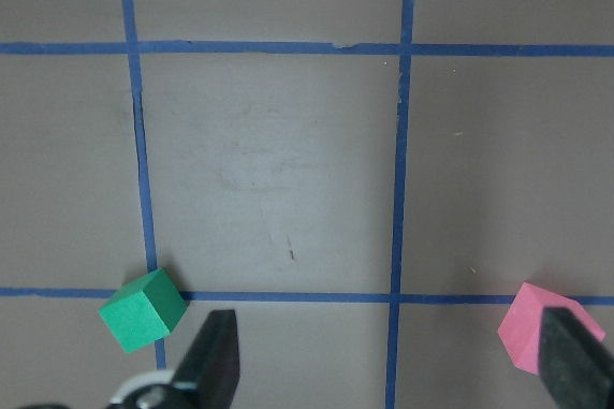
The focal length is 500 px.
Seen by the camera, which item is not farther right, the green foam cube near (142, 308) or the pink foam cube near (523, 324)? Format: JSON
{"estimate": "the green foam cube"}
If you push the pink foam cube near (523, 324) sideways from its left side, as seen from the camera, does it move toward the gripper or away from the gripper? Format: JSON
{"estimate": "away from the gripper"}
Is the gripper's right side, from the camera's view, the side facing the green foam cube near (142, 308)? Format: JSON
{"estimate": "no"}
